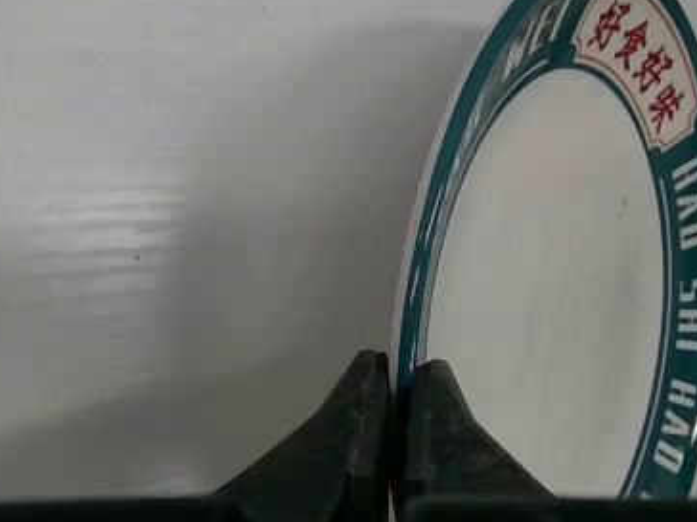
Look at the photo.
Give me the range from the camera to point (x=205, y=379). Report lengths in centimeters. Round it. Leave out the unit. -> 17
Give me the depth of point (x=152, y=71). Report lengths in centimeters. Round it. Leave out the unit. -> 17
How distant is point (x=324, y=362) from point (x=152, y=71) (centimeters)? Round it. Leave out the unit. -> 8
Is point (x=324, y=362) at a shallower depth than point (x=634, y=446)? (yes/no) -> yes
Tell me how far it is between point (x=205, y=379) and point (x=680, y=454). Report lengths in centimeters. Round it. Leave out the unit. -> 17
